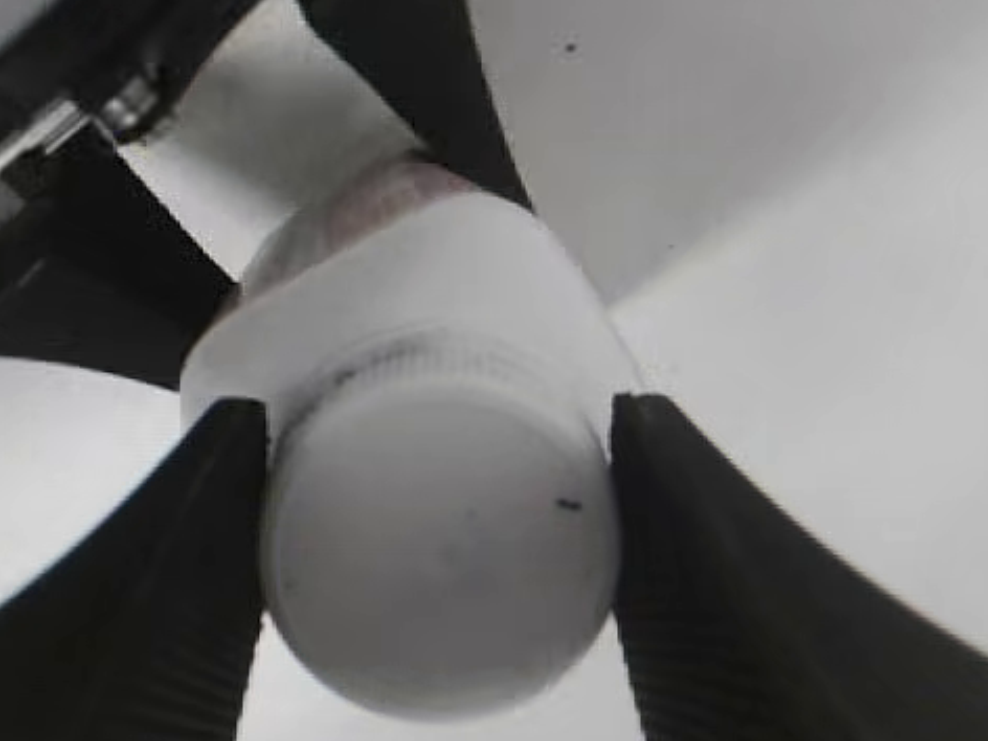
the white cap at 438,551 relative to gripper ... left 0.1 cm; down 0.1 cm; back 1.3 cm
